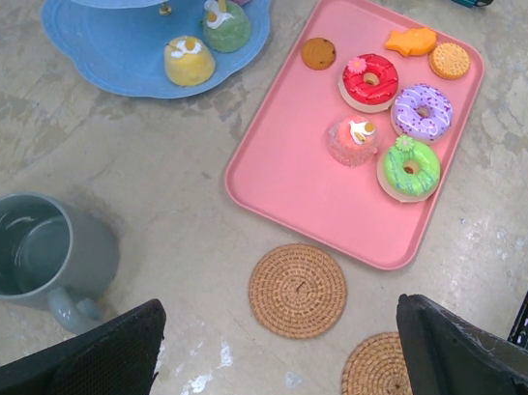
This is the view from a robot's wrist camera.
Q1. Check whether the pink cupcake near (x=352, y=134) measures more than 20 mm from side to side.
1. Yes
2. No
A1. 1

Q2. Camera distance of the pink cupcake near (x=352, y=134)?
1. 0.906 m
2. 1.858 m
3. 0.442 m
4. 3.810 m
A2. 3

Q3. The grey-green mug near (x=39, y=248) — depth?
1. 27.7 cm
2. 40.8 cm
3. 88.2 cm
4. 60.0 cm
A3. 2

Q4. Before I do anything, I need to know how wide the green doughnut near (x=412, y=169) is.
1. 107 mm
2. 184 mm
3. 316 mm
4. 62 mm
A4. 4

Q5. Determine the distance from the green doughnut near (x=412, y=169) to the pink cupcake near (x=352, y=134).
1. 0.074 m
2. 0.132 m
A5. 1

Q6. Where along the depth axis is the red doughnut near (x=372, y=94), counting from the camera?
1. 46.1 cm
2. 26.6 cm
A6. 1

